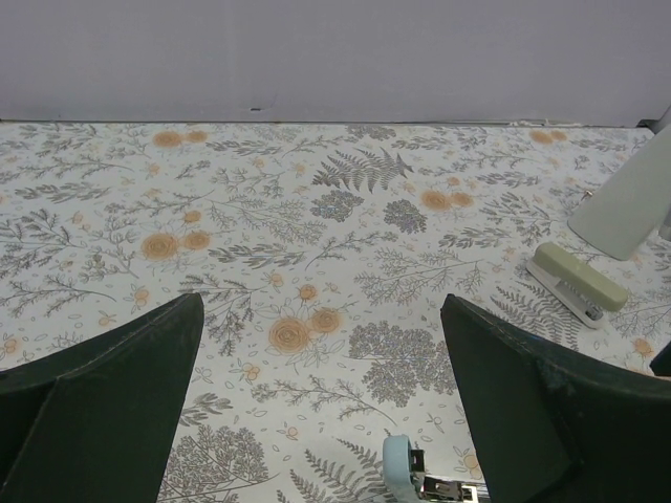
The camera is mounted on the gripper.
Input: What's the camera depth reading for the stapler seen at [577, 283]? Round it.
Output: 18 in
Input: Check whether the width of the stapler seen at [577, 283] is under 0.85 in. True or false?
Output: False
